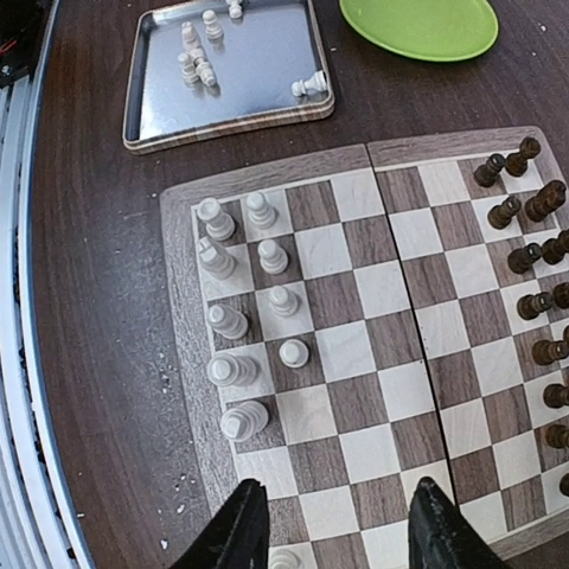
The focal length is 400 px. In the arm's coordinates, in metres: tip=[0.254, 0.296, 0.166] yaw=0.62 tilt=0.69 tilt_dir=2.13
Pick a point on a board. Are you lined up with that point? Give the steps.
Board: at (419, 384)
Where the gripper would land if lowered vertically: (328, 441)
Error right in the image ≈ 0.053 m
Error up in the image ≈ 0.031 m
Image right, in the arm's axes = (cos(yaw), sin(yaw)) = (cos(0.62), sin(0.62)) = (0.814, 0.581)
Image up, in the arm's axes = (-sin(yaw), cos(yaw)) = (-0.581, 0.814)
Move = error right × image right + error up × image up = 0.053 × (0.814, 0.581) + 0.031 × (-0.581, 0.814) = (0.025, 0.056) m
Goal = tip + move = (0.254, 0.296) + (0.025, 0.056) = (0.279, 0.352) m
Length of the move = √(0.025² + 0.056²) = 0.061 m
Lined up (within 0.02 m)? 0.061 ≥ 0.02, so no
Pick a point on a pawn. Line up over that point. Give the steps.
Pawn: at (500, 213)
Where the gripper would land if lowered vertically: (328, 441)
Error right in the image ≈ 0.110 m
Error up in the image ≈ 0.130 m
Image right, in the arm's axes = (cos(yaw), sin(yaw)) = (cos(0.62), sin(0.62)) = (0.814, 0.581)
Image up, in the arm's axes = (-sin(yaw), cos(yaw)) = (-0.581, 0.814)
Move = error right × image right + error up × image up = 0.110 × (0.814, 0.581) + 0.130 × (-0.581, 0.814) = (0.014, 0.170) m
Goal = tip + move = (0.254, 0.296) + (0.014, 0.170) = (0.268, 0.466) m
Length of the move = √(0.014² + 0.170²) = 0.171 m
Lined up to begin with (within 0.02 m)? 0.171 ≥ 0.02, so no
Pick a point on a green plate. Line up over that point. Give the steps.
Green plate: at (429, 30)
Where the gripper would land if lowered vertically: (328, 441)
Error right in the image ≈ 0.099 m
Error up in the image ≈ 0.333 m
Image right, in the arm's axes = (cos(yaw), sin(yaw)) = (cos(0.62), sin(0.62)) = (0.814, 0.581)
Image up, in the arm's axes = (-sin(yaw), cos(yaw)) = (-0.581, 0.814)
Move = error right × image right + error up × image up = 0.099 × (0.814, 0.581) + 0.333 × (-0.581, 0.814) = (-0.113, 0.329) m
Goal = tip + move = (0.254, 0.296) + (-0.113, 0.329) = (0.141, 0.625) m
Length of the move = √((-0.113)² + 0.329²) = 0.348 m
Lined up to begin with (within 0.02 m)? 0.348 ≥ 0.02, so no
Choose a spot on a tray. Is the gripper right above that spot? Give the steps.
Tray: at (269, 50)
Where the gripper would land if lowered vertically: (328, 441)
Error right in the image ≈ -0.045 m
Error up in the image ≈ 0.305 m
Image right, in the arm's axes = (cos(yaw), sin(yaw)) = (cos(0.62), sin(0.62)) = (0.814, 0.581)
Image up, in the arm's axes = (-sin(yaw), cos(yaw)) = (-0.581, 0.814)
Move = error right × image right + error up × image up = -0.045 × (0.814, 0.581) + 0.305 × (-0.581, 0.814) = (-0.214, 0.222) m
Goal = tip + move = (0.254, 0.296) + (-0.214, 0.222) = (0.040, 0.518) m
Length of the move = √((-0.214)² + 0.222²) = 0.308 m
Lined up (within 0.02 m)? 0.308 ≥ 0.02, so no
